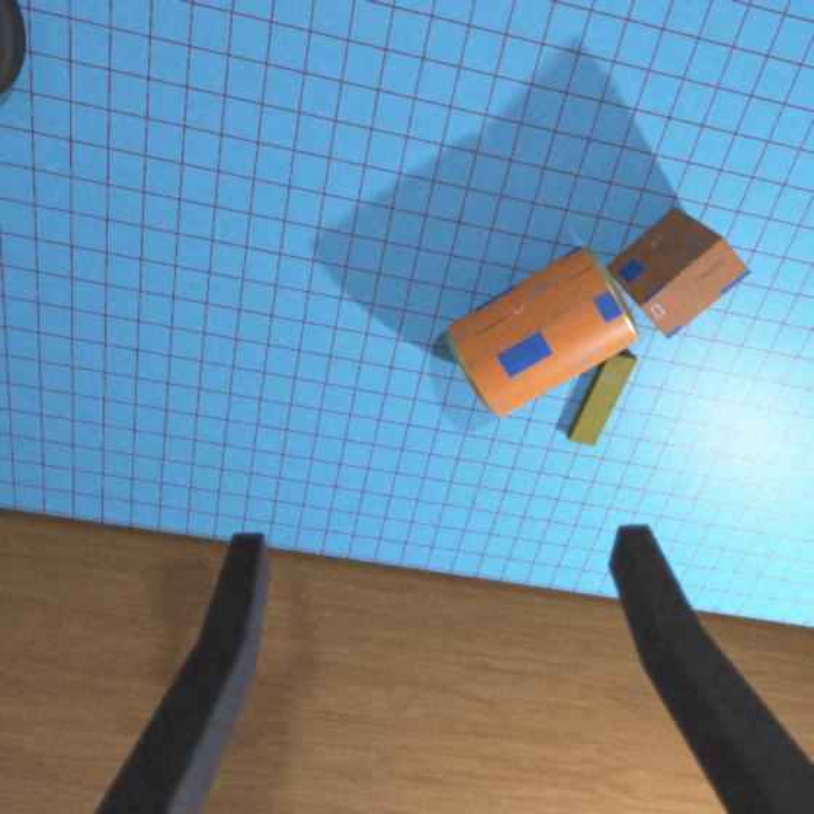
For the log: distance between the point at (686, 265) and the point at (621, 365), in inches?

4.6 in

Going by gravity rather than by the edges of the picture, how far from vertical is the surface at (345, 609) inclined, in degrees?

0°

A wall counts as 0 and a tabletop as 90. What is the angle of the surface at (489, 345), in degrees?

49°

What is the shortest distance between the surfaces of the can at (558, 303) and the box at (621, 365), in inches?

1.0 in

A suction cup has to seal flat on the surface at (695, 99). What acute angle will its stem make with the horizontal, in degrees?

90°

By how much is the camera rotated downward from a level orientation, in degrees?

61°

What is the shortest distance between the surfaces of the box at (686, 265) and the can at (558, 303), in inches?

0.2 in

